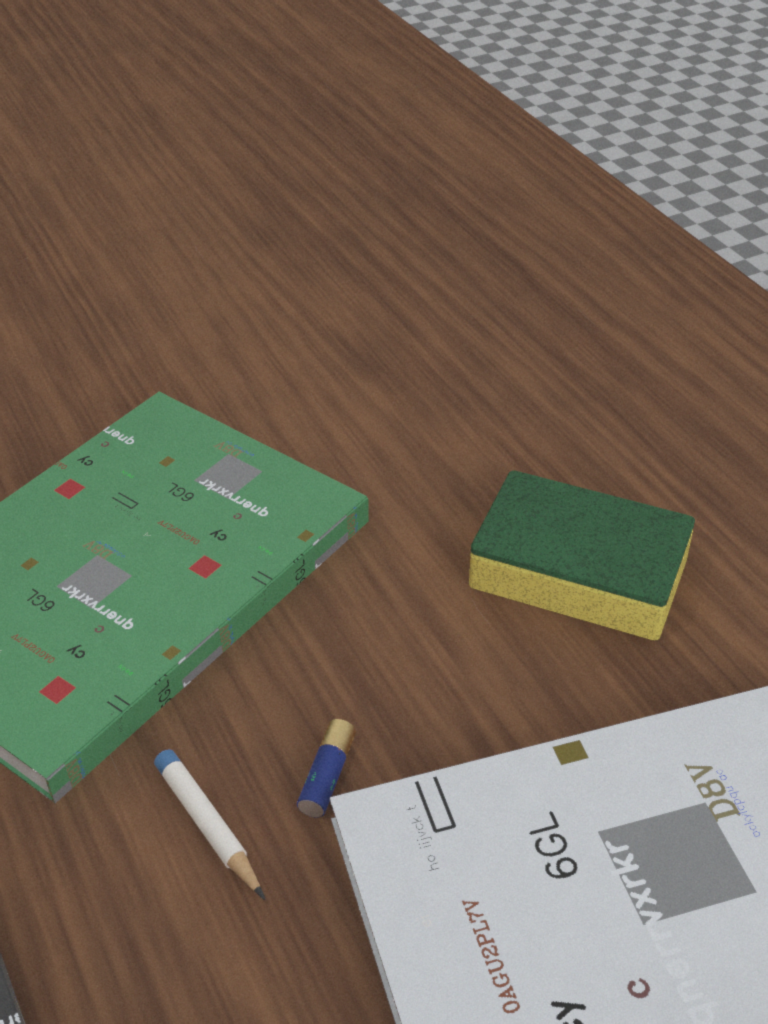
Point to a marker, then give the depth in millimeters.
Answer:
(206, 818), 609 millimeters

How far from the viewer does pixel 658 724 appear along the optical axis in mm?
638

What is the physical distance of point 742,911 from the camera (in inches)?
22.16

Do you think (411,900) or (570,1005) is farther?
(411,900)

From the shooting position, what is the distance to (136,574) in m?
0.71

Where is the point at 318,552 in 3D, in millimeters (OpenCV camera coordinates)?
(-37, 23, 740)

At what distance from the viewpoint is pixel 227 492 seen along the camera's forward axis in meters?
0.76

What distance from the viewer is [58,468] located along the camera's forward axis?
78.2cm

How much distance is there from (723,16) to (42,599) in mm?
3347

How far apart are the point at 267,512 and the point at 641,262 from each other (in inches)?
15.64

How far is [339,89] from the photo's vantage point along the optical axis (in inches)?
47.47

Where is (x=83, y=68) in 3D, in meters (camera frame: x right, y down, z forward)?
(-0.289, -0.426, 1.245)

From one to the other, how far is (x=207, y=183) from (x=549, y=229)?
11.32 inches

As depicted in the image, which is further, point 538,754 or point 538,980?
point 538,754

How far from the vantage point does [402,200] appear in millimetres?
1054

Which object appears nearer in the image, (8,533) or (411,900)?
(411,900)

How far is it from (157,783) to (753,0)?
354.9 cm

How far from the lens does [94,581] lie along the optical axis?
712 mm

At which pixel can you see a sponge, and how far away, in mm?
(581, 553), 705 mm
